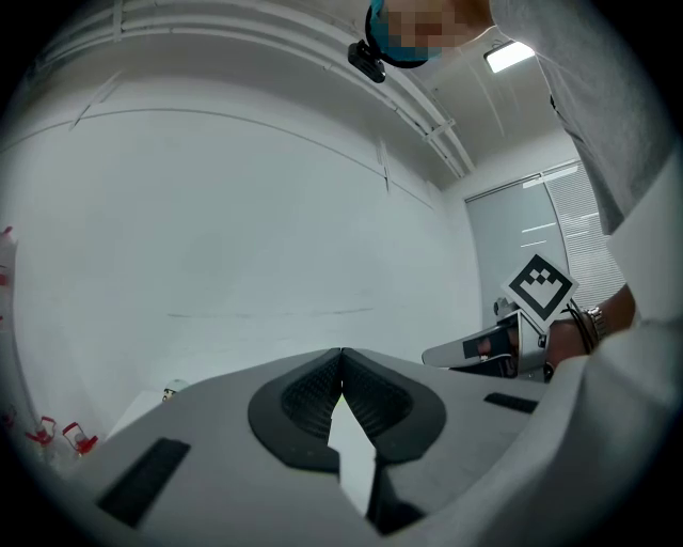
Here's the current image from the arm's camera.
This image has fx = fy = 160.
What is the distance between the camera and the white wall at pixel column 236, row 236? 599 mm
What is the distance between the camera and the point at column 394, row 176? 1248 mm
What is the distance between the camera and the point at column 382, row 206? 1104 mm
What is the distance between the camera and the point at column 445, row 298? 1480 mm
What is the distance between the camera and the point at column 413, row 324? 1146 mm
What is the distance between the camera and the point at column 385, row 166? 1203 mm
